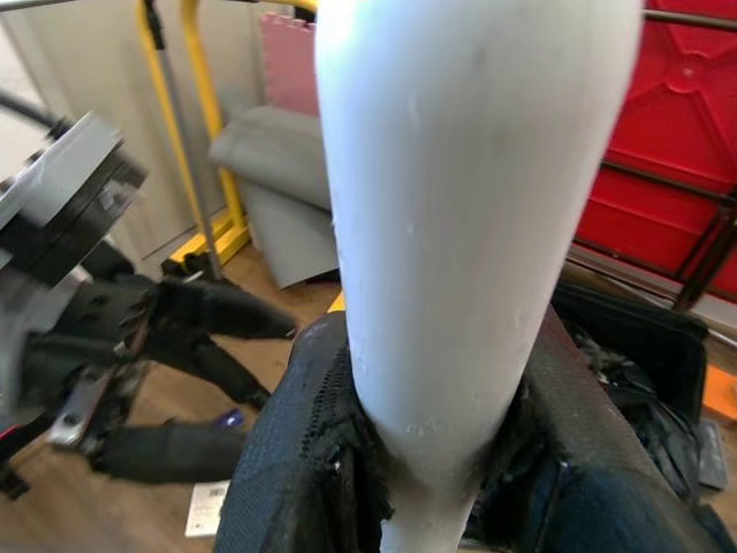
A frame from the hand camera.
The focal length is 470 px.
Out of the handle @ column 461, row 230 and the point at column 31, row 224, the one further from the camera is the point at column 31, row 224.
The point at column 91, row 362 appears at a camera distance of 173 mm.
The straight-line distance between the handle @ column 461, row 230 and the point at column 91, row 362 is 169 mm.
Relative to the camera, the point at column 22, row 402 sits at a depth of 173 mm.
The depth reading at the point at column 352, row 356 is 63 mm.
